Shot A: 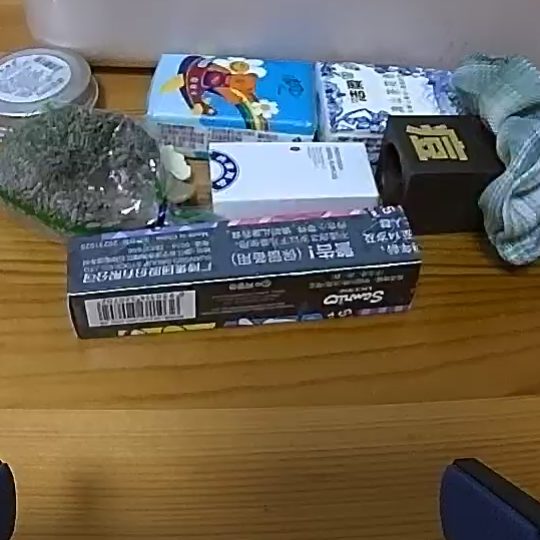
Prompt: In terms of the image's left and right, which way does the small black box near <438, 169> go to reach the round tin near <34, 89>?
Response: left

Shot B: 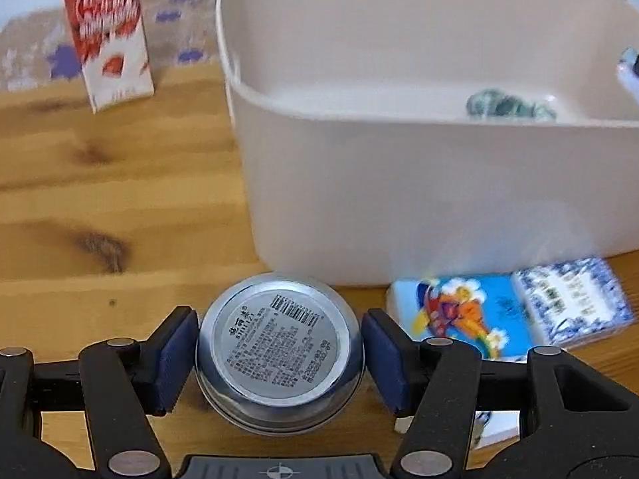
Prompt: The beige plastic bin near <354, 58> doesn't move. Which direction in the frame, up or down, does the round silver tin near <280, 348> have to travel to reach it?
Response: up

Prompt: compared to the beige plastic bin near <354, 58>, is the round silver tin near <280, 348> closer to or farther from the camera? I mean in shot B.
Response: closer

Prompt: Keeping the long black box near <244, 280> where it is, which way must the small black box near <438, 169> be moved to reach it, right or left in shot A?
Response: left

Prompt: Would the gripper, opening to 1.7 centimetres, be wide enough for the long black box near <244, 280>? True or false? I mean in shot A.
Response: false

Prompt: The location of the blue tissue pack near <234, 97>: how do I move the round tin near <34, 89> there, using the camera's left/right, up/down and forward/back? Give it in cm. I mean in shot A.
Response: right 7.9 centimetres / down 0.7 centimetres / back 0.6 centimetres

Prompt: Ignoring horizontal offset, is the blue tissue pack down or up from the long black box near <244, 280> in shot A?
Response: up

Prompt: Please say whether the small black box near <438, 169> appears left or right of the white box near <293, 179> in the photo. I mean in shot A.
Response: right

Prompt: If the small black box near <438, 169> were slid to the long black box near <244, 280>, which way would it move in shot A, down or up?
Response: down

